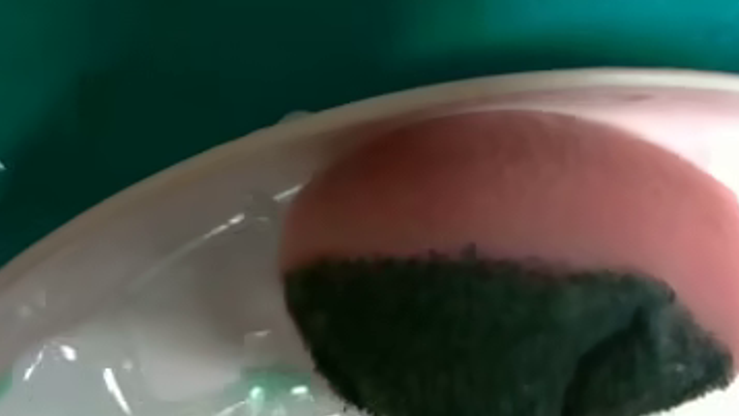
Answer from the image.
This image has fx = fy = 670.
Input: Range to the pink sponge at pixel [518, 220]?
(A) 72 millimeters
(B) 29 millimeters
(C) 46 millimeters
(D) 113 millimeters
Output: (A) 72 millimeters
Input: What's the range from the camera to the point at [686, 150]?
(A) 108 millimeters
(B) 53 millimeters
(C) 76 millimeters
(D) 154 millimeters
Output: (C) 76 millimeters
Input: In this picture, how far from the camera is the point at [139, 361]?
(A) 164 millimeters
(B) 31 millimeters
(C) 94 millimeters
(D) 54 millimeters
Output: (C) 94 millimeters
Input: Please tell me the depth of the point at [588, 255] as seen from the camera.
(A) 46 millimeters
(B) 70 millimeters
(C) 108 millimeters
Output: (B) 70 millimeters
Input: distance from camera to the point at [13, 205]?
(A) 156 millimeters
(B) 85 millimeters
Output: (B) 85 millimeters
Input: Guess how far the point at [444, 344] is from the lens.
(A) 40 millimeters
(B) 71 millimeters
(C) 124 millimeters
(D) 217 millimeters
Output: (B) 71 millimeters
